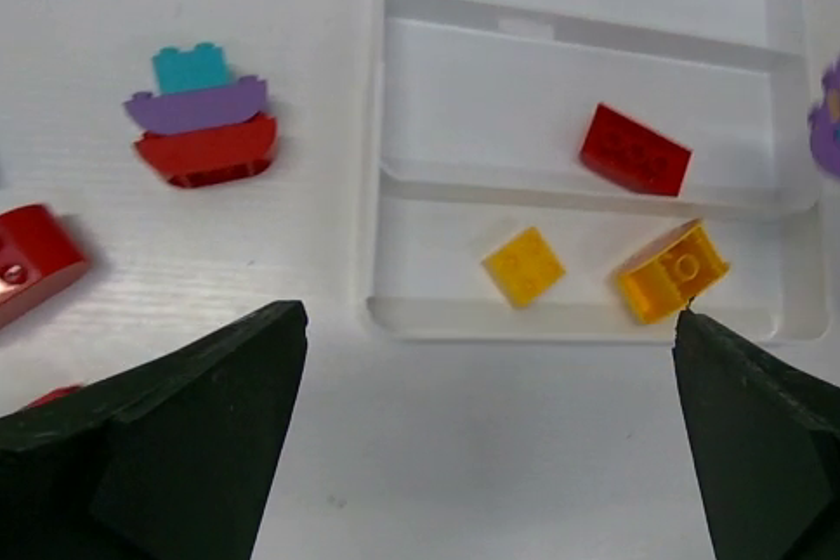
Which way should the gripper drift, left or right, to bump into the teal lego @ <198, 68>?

left

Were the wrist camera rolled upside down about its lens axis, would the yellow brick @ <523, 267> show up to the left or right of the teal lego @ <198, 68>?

left

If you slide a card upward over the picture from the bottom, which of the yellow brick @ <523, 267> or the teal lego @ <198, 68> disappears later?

the teal lego

